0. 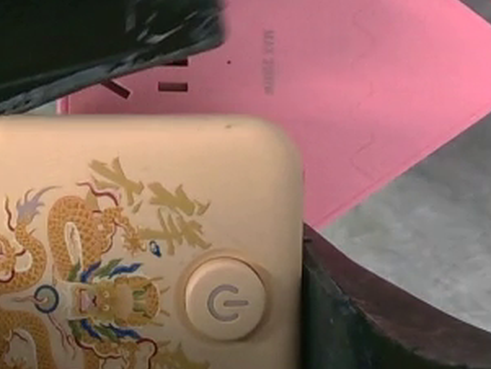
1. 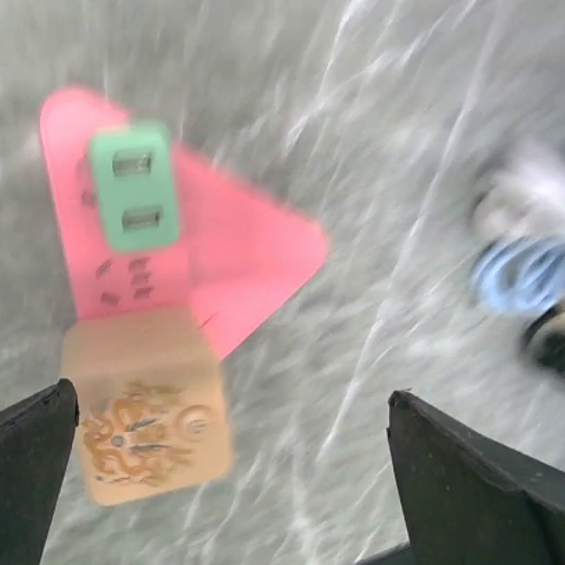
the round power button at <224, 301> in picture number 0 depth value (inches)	3.9
